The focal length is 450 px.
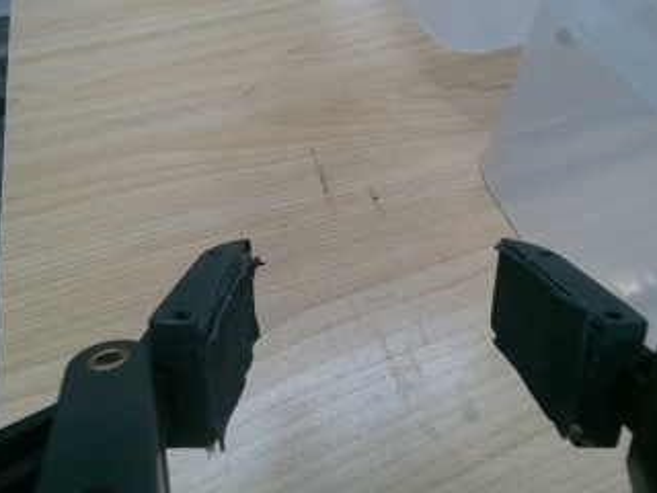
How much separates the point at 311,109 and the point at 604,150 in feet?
0.483

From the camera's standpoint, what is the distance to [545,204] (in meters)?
0.178

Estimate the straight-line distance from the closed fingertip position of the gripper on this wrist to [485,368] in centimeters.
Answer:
8.5

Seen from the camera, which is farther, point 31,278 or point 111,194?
point 111,194

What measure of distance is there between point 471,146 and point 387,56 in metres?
0.082

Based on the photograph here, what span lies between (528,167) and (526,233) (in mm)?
30

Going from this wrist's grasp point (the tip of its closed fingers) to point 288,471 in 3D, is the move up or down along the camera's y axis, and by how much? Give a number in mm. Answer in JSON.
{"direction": "down", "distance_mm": 70}

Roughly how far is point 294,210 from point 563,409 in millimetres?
150

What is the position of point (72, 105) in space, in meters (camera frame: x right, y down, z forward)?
(-0.141, -0.078, 0.245)

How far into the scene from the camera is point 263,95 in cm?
24.8

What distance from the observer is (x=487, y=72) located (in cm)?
25.7

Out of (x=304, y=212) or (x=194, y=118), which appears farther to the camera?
(x=194, y=118)

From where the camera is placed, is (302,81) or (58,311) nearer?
(58,311)

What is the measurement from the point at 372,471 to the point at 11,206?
20.1cm

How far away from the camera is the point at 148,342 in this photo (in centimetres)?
7.1

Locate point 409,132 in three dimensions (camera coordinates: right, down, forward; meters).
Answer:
(0.043, -0.060, 0.234)

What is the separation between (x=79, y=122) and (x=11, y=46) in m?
0.088

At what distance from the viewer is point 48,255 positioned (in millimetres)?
197

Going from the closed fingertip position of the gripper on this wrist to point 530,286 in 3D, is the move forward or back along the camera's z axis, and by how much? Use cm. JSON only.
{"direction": "back", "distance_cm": 2.5}

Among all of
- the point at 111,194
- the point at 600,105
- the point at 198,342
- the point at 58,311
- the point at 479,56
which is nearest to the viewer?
the point at 198,342

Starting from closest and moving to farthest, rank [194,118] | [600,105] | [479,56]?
[600,105] → [194,118] → [479,56]

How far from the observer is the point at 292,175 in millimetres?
219

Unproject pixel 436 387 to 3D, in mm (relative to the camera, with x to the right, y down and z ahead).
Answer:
(40, 53, 167)

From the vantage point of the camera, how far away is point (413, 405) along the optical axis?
16.4 centimetres

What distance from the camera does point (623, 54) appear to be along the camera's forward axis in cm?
12.1

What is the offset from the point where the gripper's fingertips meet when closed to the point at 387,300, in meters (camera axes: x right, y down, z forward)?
(0.014, 0.015, 0.072)

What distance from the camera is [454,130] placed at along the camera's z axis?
0.234 meters
